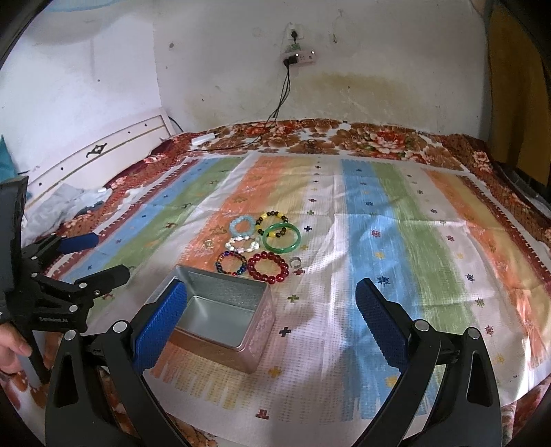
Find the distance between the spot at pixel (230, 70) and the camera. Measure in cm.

It's roughly 95.7cm from the lens.

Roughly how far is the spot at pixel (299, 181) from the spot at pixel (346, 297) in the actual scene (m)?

Best guess: 0.401m.

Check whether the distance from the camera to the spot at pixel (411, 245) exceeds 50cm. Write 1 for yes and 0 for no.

0

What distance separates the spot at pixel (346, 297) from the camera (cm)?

Around 28.2cm.

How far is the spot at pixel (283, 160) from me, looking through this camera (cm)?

76.5cm from the camera.

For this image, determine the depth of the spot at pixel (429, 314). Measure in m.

Maybe 0.226m.

